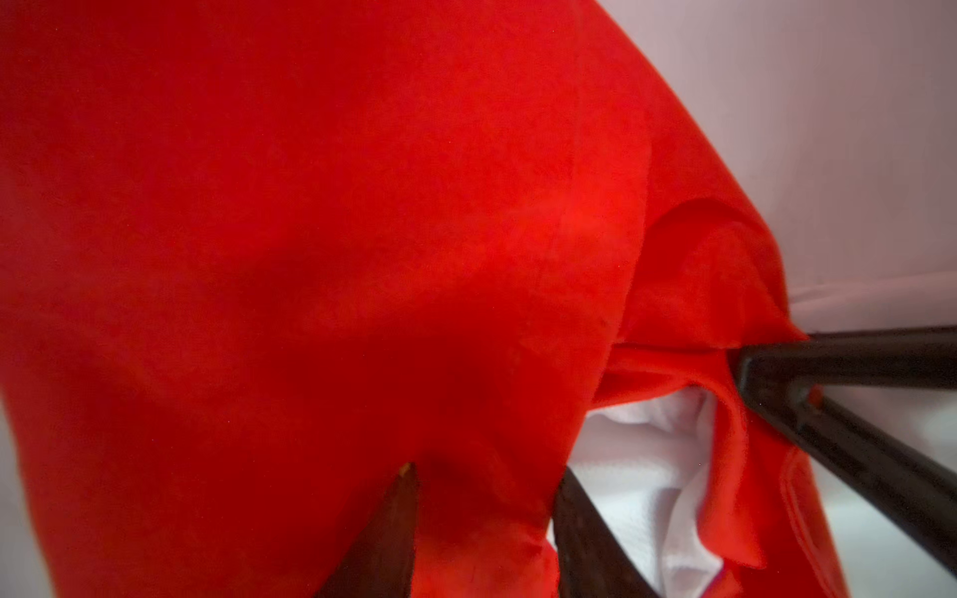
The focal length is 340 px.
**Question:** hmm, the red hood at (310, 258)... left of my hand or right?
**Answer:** Left.

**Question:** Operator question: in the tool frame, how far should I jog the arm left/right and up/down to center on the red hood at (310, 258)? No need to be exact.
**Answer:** 5 centimeters left; 5 centimeters up.

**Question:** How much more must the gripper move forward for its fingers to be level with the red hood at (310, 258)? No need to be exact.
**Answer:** Approx. 3 centimeters.

